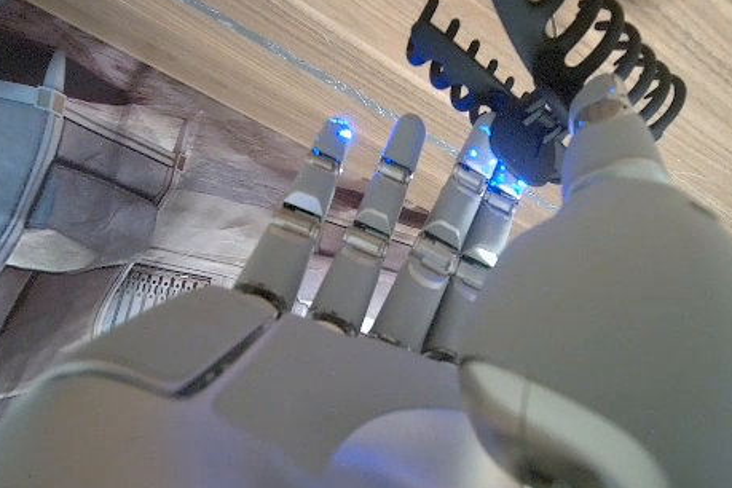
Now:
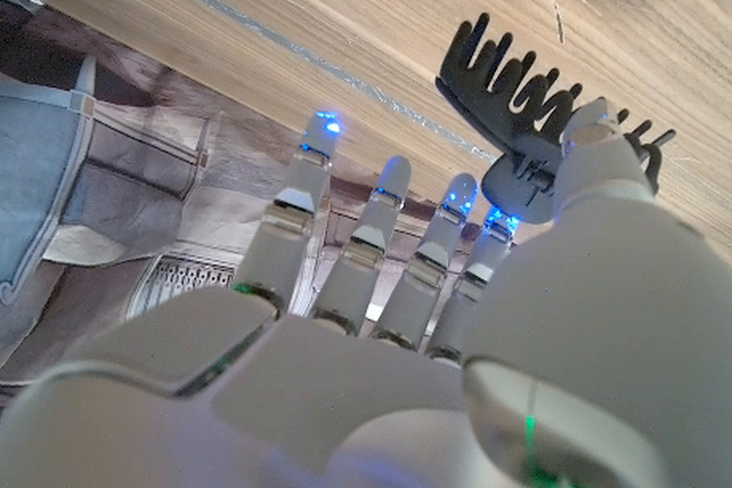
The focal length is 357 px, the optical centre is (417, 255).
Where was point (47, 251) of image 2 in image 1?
[11, 256]
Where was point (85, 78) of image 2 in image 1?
[54, 74]
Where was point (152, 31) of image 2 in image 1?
[123, 25]
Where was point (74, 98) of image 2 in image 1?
[41, 94]
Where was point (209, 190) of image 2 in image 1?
[186, 194]
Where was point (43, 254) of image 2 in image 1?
[7, 260]
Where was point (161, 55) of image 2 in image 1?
[136, 50]
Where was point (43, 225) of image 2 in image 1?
[7, 229]
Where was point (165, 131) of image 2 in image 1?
[140, 131]
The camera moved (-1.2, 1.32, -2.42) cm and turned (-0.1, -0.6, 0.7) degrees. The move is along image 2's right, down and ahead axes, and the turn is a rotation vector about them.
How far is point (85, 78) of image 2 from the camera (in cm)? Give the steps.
Same point in image 1: (54, 74)
Lens distortion: small, but non-square pixels can throw off triangulation
Estimated depth ≈ 49.5 cm
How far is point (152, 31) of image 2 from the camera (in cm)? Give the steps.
Same point in image 1: (123, 25)
Lens distortion: small, but non-square pixels can throw off triangulation
Estimated depth ≈ 43.9 cm
